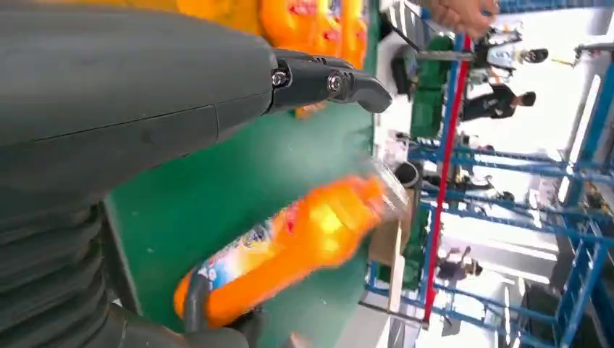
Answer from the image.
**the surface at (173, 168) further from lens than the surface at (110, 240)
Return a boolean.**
true

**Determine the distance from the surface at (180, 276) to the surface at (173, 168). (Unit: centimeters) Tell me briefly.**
The Euclidean distance from the surface at (180, 276) to the surface at (173, 168) measures 14.2 cm.

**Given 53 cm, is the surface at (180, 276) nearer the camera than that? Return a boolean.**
true

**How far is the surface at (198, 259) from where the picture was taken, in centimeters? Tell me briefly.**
From the lens, the surface at (198, 259) is about 41.9 cm away.

